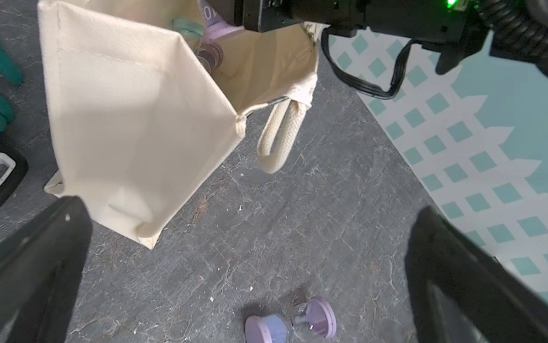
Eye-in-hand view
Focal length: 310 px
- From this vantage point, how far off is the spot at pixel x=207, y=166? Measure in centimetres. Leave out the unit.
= 19.1
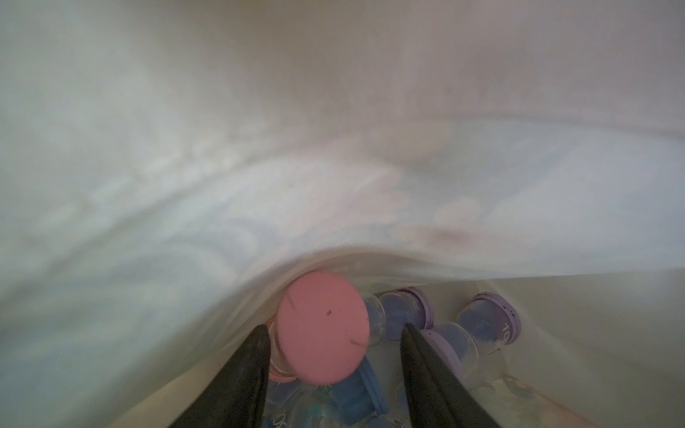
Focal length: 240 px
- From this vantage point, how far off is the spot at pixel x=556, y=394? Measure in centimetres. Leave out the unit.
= 17.9
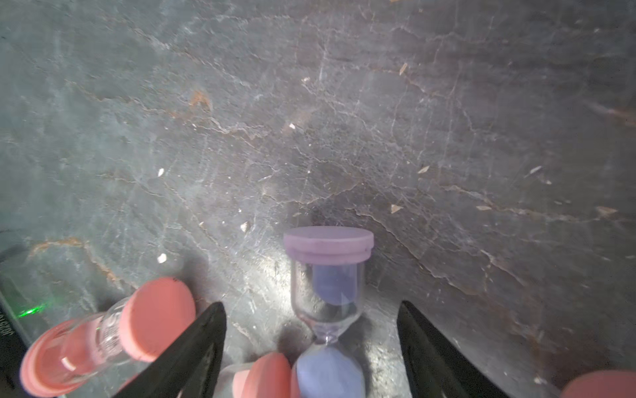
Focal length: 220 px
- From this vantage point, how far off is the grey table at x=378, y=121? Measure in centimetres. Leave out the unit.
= 12.5
